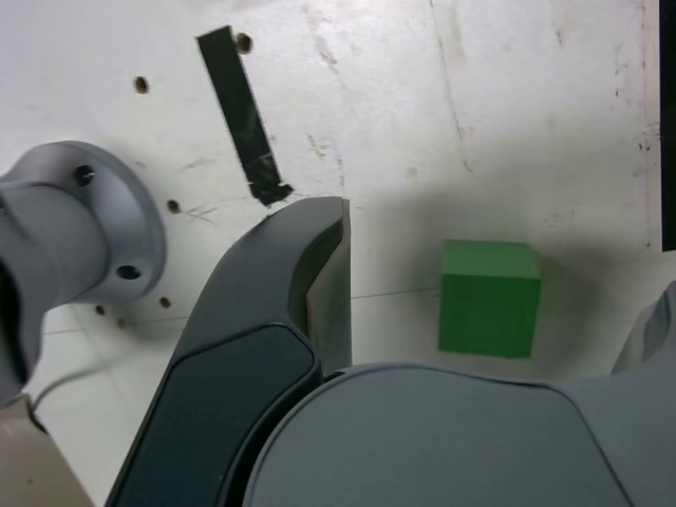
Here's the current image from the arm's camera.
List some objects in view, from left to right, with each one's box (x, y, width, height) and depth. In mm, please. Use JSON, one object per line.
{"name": "black tape strip", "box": [198, 26, 95, 180], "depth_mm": 204}
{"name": "green cube", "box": [438, 241, 103, 117], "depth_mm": 172}

